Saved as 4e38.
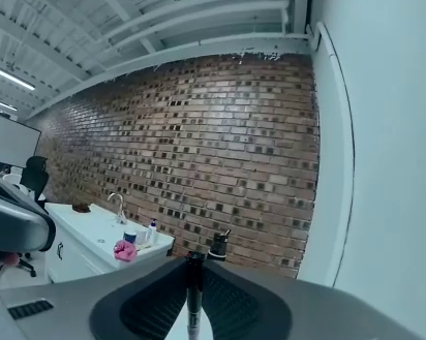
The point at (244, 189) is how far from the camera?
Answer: Close to 38.7 inches.
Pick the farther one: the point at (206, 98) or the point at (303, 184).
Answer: The point at (206, 98) sits farther back.
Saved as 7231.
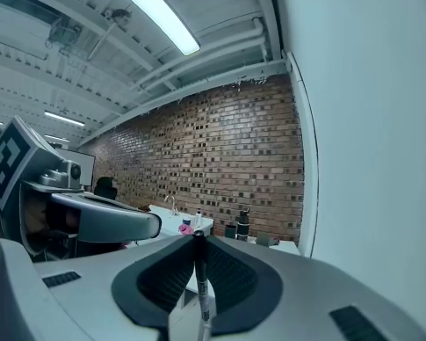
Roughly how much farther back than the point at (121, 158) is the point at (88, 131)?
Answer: 62.6 inches.
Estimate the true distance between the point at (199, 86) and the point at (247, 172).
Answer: The distance is about 51.8 inches.
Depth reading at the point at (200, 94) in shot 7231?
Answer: It's about 67.0 inches away.
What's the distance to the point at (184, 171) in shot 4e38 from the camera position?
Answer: Roughly 44.3 inches.
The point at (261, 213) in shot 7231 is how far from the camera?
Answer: Roughly 46.3 inches.
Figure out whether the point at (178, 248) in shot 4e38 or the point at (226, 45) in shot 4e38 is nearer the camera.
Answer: It looks like the point at (178, 248) in shot 4e38 is nearer.
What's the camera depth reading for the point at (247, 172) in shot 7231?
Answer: Looks like 50.7 inches.
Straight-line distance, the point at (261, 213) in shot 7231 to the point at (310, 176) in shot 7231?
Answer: Straight line: 21.6 inches.
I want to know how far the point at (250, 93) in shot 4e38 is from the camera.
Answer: Somewhere near 44.6 inches.
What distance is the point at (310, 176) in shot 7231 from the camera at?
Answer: Its depth is about 33.8 inches.
